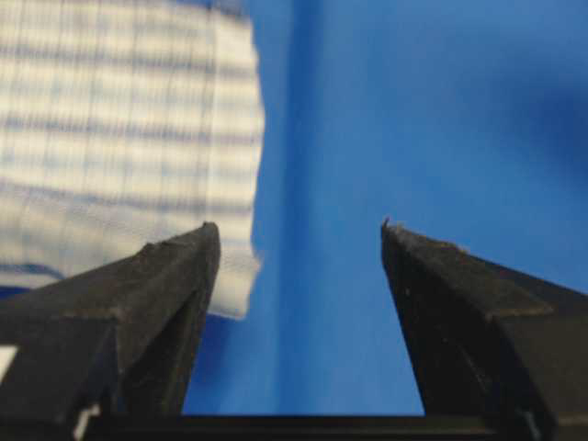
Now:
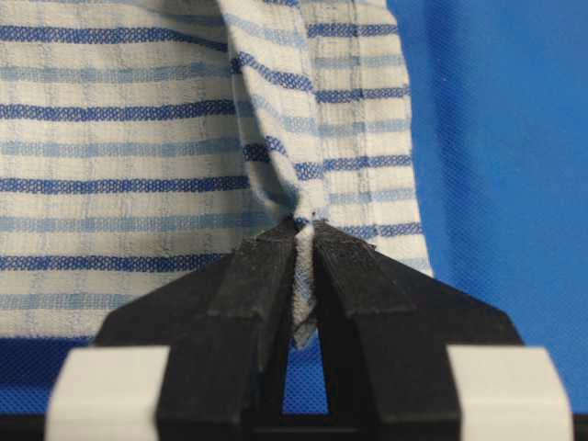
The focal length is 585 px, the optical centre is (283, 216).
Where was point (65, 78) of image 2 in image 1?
out of view
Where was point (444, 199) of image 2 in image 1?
[286, 276]
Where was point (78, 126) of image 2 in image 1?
out of view
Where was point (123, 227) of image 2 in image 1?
out of view
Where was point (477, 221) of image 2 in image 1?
[315, 300]
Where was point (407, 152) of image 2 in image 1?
[247, 239]
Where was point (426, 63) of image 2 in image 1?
[288, 135]
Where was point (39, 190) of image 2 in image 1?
out of view
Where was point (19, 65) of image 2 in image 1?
out of view
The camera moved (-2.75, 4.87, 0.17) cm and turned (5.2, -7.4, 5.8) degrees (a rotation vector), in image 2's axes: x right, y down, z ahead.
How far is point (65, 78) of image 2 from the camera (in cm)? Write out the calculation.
Match in image 1: out of view, so can't triangulate
Estimated depth ≈ 19.4 cm
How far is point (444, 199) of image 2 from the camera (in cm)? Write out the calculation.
Match in image 1: (286, 276)
Lens distortion: small
Without the rotation = (286, 276) rotated by (-5.2, 7.4, -5.8) degrees = (371, 327)
Disparity in y = 327 - 199 = 128 px
Pixels from centre = 327 - 216 = 111 px
Depth = (focal length × move down - pixels from centre × move ahead) / disparity = (585 × 4.87 - 111 × 0.17) / 128 = (2848.95 - 18.87) / 128 = 2830.08 / 128 = 22.1 cm
